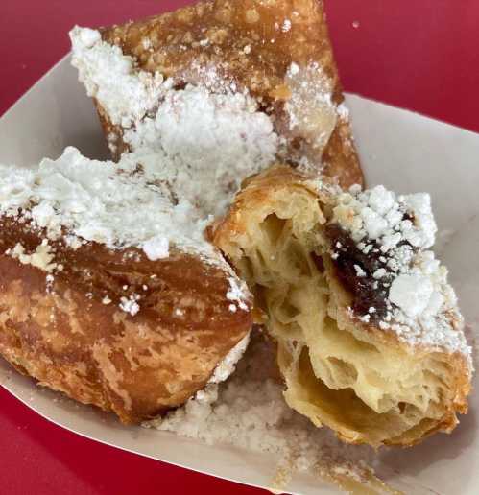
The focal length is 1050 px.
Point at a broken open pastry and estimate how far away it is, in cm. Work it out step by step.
Location: (353, 304)
Opposite edges: (267, 172), (434, 431)
Span in pixels = √((434 − 267)² + (431 − 172)²) = 308 px
Physical span ≈ 7.2 cm
Distance = focal length × physical span ÷ span in pixels = 1050 × 7.2 ÷ 308 = 24.5 cm
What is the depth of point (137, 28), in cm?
28.3
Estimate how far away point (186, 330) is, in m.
0.229
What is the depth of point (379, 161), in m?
0.318
